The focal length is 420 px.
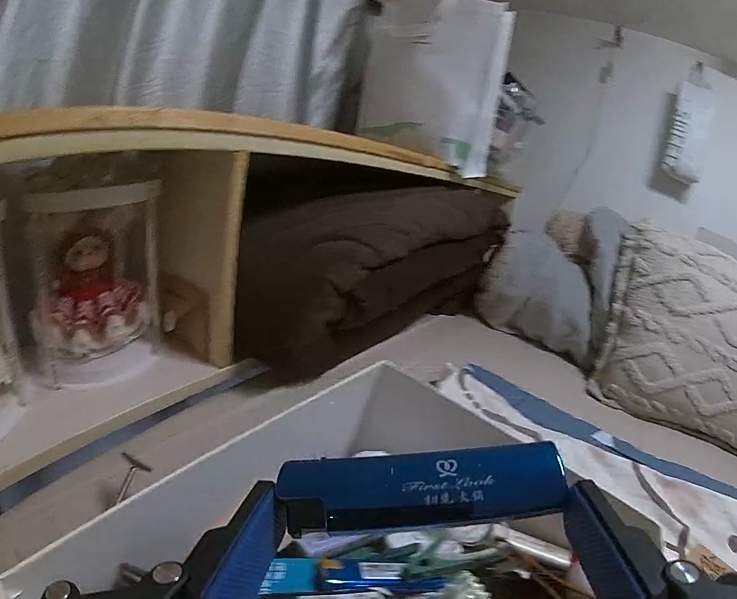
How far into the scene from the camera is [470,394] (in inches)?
20.05

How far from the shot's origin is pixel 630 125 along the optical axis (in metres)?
0.983

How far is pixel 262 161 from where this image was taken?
68.5cm

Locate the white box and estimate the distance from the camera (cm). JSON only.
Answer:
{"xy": [185, 473], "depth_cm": 17.6}

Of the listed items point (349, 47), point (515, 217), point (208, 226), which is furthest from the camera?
point (515, 217)

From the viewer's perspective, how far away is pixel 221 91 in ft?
2.167

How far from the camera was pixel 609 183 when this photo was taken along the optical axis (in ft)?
3.467

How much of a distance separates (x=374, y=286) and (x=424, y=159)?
28.1 cm

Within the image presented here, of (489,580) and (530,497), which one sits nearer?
(530,497)

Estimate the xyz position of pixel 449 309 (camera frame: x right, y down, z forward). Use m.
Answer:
(0.169, 0.020, 0.874)

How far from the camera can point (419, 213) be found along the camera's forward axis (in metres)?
0.620

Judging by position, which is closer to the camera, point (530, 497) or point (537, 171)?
point (530, 497)

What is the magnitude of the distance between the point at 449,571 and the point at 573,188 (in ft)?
3.840

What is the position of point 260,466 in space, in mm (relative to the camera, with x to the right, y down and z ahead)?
(-67, 97, 233)

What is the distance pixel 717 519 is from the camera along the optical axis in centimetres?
33.2

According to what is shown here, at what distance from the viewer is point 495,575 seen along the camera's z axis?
8.56 inches

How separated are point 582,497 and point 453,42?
822 millimetres

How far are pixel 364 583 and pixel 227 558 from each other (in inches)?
6.74
